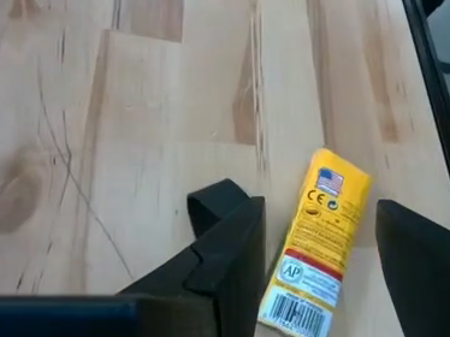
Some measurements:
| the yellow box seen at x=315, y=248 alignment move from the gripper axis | Right by 1 centimetre, then down by 5 centimetres. |
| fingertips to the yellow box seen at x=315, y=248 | 8 centimetres. |
